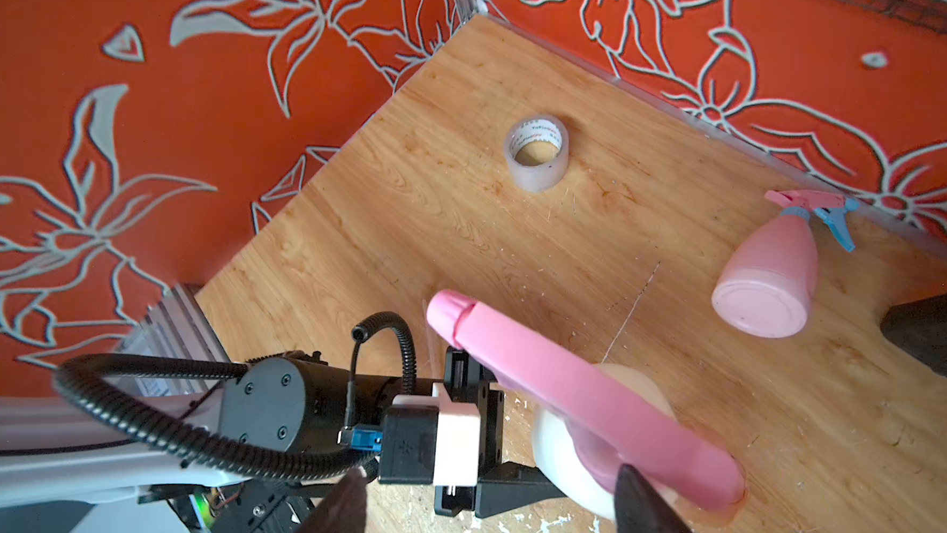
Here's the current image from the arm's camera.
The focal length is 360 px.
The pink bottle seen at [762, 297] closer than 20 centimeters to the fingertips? No
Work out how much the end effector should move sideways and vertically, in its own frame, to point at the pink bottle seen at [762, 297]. 27.0 centimeters to the right; 8.7 centimeters down
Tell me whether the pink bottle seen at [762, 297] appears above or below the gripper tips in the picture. Above
